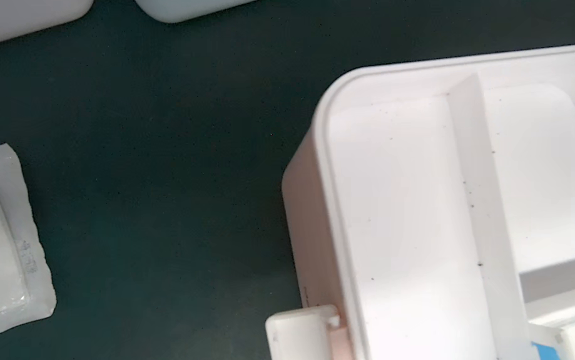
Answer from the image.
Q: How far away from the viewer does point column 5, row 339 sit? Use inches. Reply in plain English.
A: About 9.9 inches from the camera.
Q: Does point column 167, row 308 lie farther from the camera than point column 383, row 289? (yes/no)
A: yes
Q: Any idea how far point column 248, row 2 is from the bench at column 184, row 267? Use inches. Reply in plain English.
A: About 6.8 inches.
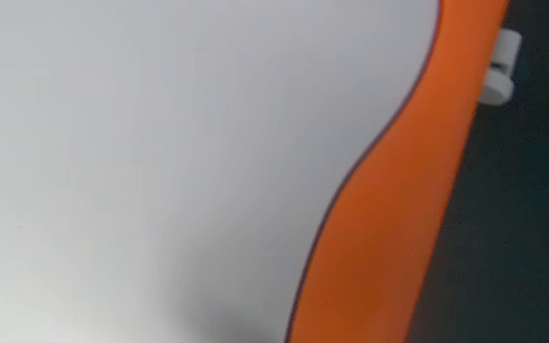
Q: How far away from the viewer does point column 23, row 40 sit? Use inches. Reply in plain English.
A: About 5.3 inches from the camera.
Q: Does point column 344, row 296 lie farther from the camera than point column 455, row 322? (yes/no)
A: no
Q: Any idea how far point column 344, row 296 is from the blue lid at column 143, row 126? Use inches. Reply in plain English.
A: About 2.8 inches.
